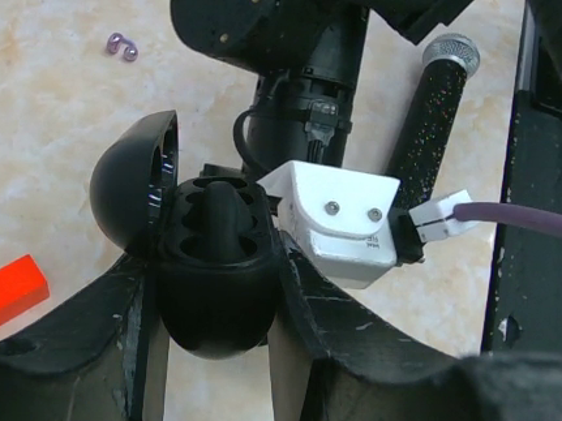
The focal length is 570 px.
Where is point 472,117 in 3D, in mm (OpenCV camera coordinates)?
(182, -90, 558)

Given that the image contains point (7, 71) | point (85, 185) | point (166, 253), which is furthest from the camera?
point (7, 71)

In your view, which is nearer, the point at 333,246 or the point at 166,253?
the point at 166,253

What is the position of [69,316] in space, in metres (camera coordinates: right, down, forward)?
(-0.033, 0.016, 0.085)

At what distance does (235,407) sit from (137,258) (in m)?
0.277

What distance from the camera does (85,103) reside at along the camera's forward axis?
0.457 metres

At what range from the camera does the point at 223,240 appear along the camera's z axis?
106mm

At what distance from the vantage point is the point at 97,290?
0.097m

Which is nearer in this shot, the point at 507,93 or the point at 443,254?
the point at 443,254

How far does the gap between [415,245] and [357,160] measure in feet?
0.856

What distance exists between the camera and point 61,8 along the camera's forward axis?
50.9cm

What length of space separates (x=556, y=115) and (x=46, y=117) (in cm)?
48.3

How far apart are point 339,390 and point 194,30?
8.77 inches

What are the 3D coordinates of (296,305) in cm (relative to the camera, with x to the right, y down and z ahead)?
(0.2, 1.6, 9.5)

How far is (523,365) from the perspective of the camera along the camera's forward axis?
0.119 ft

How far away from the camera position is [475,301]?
449 mm

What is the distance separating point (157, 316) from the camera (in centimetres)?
10.3

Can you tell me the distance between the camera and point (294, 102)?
0.982 feet

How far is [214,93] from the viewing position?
1.633ft

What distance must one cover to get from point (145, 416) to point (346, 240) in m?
0.153

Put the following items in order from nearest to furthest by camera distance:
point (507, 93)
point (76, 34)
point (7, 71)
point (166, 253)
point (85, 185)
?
point (166, 253) < point (85, 185) < point (7, 71) < point (76, 34) < point (507, 93)

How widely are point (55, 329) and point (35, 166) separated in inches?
14.71

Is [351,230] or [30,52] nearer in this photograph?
[351,230]
